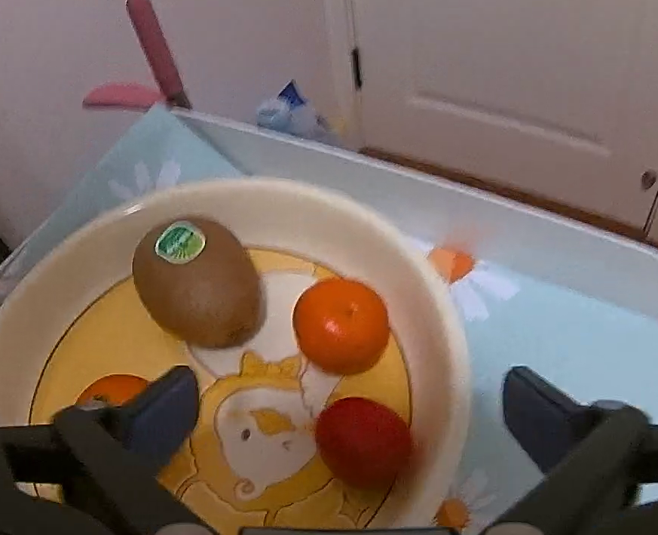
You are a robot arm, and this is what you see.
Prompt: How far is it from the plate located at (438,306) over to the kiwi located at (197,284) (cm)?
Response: I'd say 9.3 cm.

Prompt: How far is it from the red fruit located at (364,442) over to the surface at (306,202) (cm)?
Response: I'd say 11.3 cm.

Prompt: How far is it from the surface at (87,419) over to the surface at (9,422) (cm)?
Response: I'd say 15.8 cm.

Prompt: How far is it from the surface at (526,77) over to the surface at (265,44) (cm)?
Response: I'd say 55.3 cm.

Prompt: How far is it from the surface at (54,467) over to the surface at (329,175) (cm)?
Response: I'd say 20.1 cm.

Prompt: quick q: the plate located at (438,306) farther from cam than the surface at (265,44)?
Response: Nope

